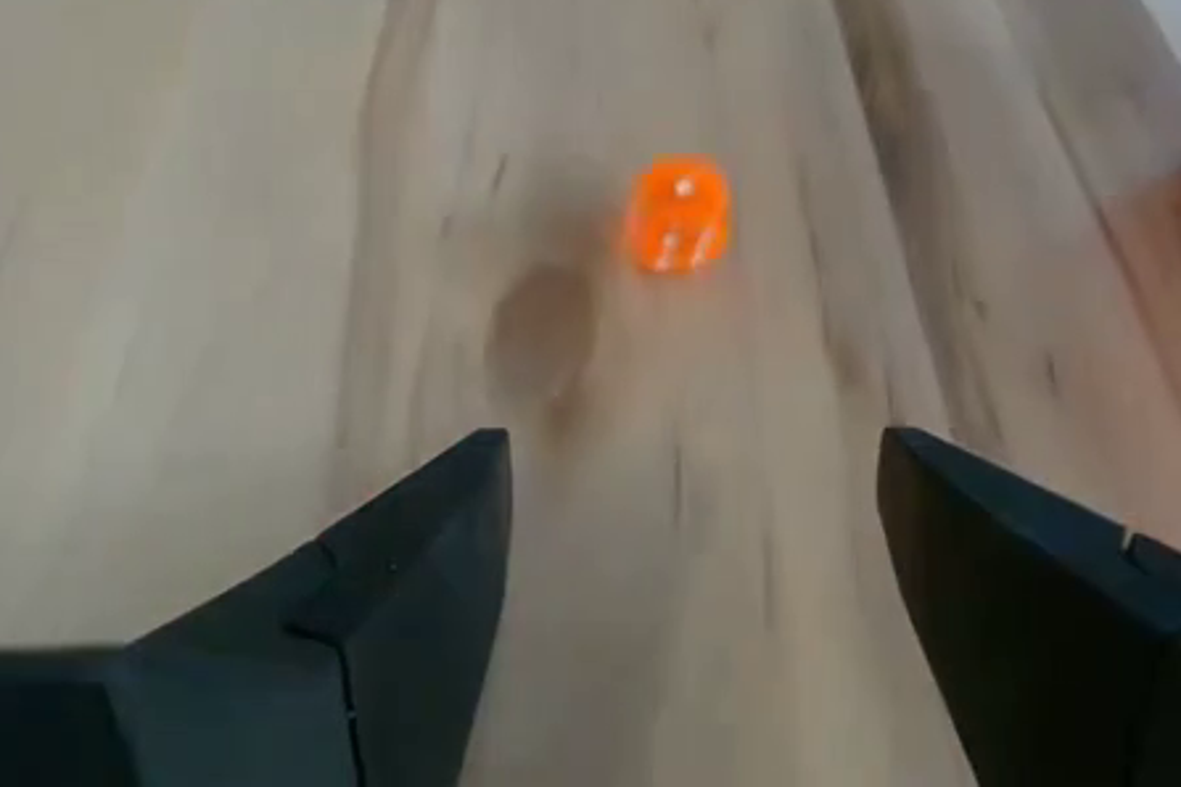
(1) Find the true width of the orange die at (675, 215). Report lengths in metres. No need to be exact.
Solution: 0.02m.
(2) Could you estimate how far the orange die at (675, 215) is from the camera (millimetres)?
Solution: 135mm.
